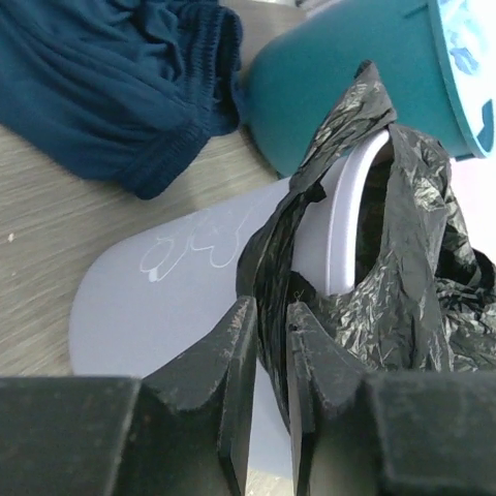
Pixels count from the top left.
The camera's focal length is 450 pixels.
how much distance between gripper fingers and the bin at pixel (159, 300)
16 centimetres
Does the bag at pixel (417, 279) lie left or right of the jaws?
Right
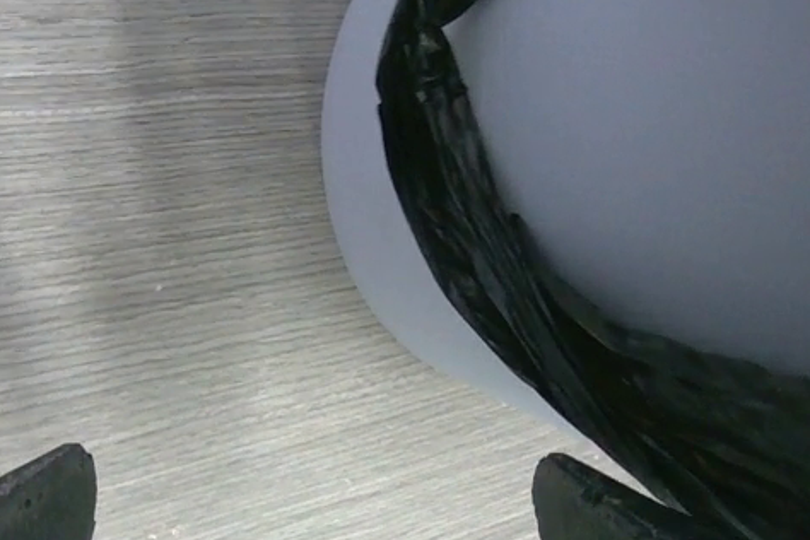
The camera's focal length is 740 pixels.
how much distance between gripper fingers and the bag at pixel (559, 356)
5 centimetres
